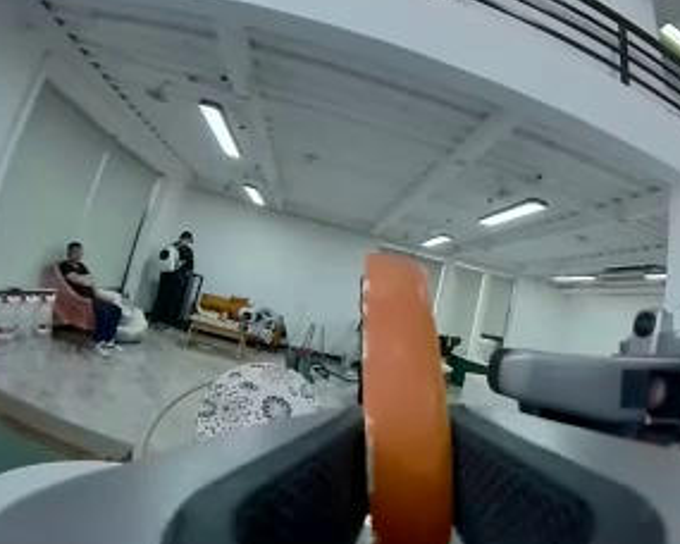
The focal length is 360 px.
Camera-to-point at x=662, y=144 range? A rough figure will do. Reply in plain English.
Close to 6 ft.
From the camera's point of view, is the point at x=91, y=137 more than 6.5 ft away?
Yes
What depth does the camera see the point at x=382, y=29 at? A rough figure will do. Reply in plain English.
I'd estimate 5 ft.
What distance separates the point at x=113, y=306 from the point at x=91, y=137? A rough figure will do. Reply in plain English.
About 7 ft.
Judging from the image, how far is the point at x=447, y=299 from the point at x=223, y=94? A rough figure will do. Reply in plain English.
roughly 16 ft
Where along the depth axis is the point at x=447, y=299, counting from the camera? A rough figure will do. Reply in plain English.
The point at x=447, y=299 sits about 20 ft away.
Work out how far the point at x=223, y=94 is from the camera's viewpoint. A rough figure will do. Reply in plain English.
Roughly 10 ft from the viewpoint.
